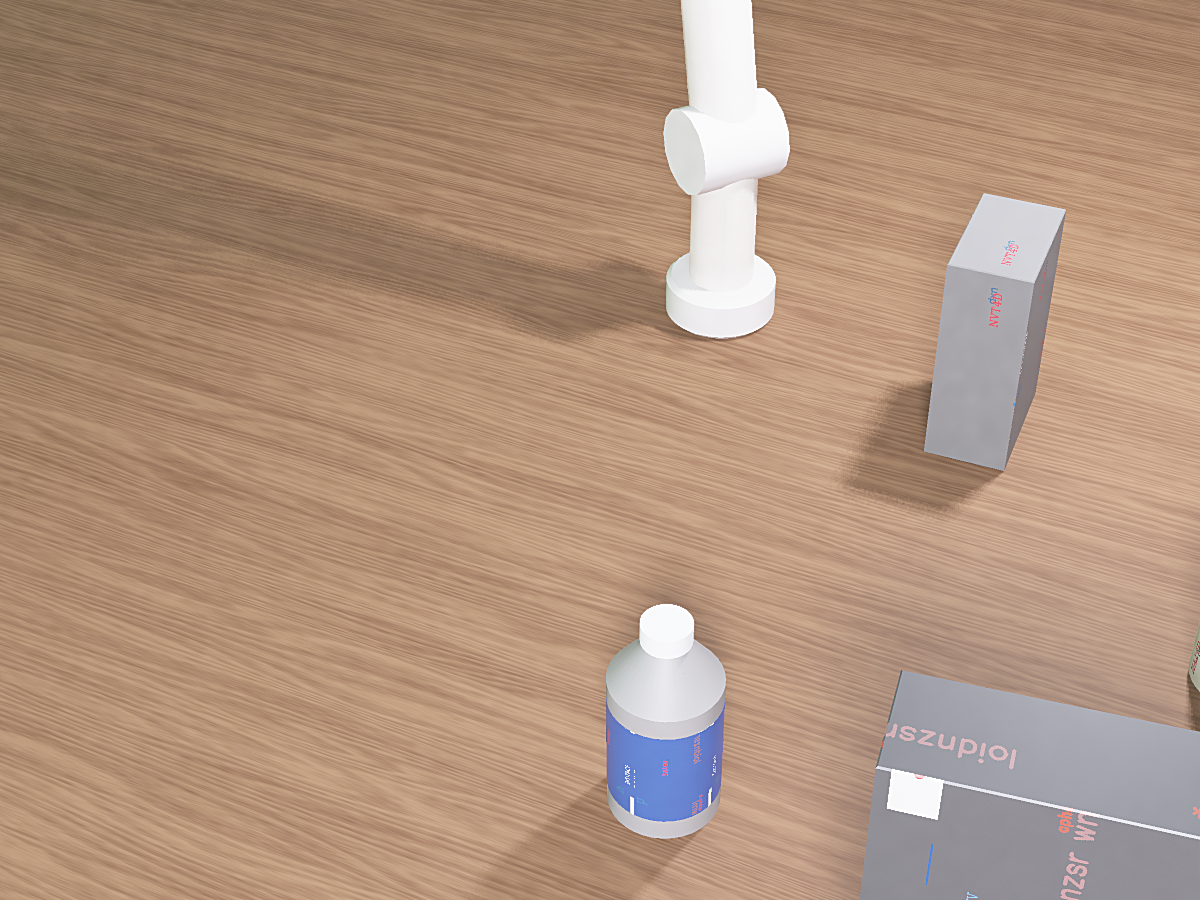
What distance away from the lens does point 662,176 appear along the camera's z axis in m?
1.71

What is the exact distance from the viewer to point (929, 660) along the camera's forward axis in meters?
1.24

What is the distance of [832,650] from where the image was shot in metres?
1.24

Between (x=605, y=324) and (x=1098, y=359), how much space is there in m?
0.39

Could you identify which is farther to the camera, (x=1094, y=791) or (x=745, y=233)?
(x=745, y=233)

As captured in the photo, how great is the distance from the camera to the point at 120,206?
1677 millimetres

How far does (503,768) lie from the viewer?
1.17 meters

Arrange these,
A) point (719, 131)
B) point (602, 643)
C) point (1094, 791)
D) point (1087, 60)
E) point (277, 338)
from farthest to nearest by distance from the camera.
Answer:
1. point (1087, 60)
2. point (277, 338)
3. point (719, 131)
4. point (602, 643)
5. point (1094, 791)

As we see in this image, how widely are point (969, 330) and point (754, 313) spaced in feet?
0.74

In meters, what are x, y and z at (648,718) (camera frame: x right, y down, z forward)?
(0.027, 0.149, 1.062)

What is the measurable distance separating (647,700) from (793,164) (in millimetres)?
785

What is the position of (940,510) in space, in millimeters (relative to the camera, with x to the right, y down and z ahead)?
(240, 43, 1350)

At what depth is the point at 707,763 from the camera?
3.596ft

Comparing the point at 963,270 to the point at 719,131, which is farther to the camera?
the point at 719,131

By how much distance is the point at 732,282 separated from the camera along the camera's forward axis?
4.922 ft

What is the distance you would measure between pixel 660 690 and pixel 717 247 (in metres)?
0.51

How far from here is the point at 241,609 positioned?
127.7 centimetres
